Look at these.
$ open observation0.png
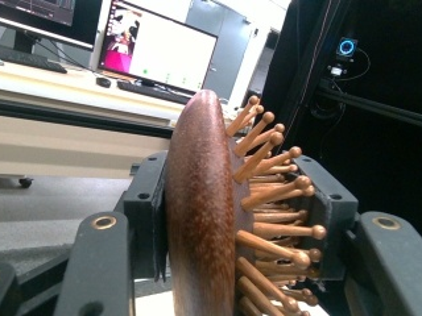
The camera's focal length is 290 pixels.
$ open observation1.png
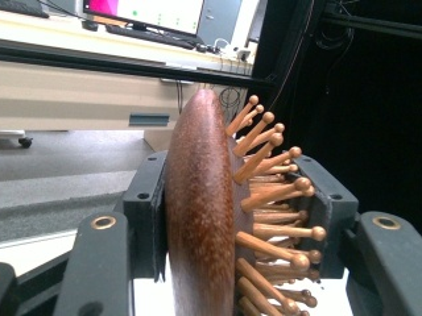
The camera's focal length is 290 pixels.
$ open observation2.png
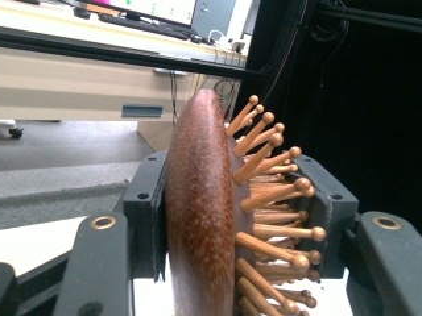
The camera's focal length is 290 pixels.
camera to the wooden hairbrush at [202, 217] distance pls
Roughly 69 mm from the viewpoint.

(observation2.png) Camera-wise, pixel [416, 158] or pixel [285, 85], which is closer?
It looks like pixel [416, 158] is nearer.

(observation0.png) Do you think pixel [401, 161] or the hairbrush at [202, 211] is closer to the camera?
The hairbrush at [202, 211] is nearer.

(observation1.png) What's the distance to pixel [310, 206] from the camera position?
Around 91 mm.

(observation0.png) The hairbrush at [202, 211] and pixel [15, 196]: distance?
I get 1805 mm.

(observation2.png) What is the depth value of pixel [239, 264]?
Roughly 84 mm from the viewpoint.

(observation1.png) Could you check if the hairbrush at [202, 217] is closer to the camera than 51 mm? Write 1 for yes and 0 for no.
0

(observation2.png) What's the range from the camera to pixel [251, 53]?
1256 mm from the camera.

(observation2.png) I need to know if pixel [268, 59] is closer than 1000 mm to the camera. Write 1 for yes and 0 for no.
0

